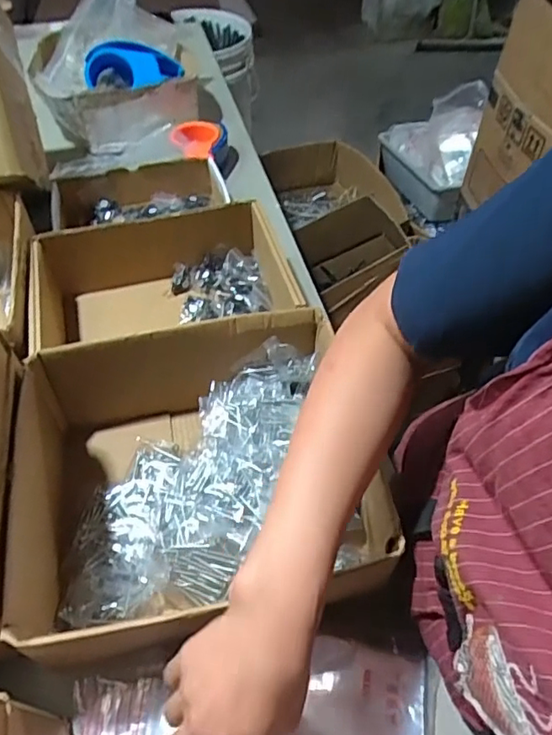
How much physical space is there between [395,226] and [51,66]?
30.72 inches

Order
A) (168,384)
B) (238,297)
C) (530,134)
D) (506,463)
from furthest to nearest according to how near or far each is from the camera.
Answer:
1. (530,134)
2. (238,297)
3. (168,384)
4. (506,463)

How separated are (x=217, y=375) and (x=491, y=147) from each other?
0.816 metres

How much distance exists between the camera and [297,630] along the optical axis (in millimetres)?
335

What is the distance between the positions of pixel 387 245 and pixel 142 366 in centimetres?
91.5

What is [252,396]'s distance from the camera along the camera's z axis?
57.0 centimetres

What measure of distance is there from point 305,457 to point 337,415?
38 millimetres

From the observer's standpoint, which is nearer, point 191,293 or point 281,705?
point 281,705

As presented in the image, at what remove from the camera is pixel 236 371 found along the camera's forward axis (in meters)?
0.617

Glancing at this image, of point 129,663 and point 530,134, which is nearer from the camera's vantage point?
point 129,663

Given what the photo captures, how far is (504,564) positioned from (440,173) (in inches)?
58.59

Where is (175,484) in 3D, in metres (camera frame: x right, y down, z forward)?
(-0.098, 0.114, 0.550)

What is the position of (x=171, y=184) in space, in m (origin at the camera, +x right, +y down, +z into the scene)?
(-0.164, -0.286, 0.882)

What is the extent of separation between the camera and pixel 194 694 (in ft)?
1.154

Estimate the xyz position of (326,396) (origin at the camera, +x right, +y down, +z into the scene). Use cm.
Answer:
(3.7, 2.1, 40.7)

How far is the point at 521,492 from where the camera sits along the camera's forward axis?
0.281m

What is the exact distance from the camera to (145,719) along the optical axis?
0.450m

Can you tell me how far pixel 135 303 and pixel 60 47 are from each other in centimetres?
65.1

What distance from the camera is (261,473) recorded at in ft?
1.684

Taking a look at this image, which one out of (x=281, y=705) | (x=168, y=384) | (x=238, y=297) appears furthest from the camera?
(x=238, y=297)

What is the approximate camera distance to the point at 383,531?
49.5 centimetres

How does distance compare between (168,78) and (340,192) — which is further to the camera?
(340,192)

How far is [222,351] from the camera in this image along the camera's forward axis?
595mm
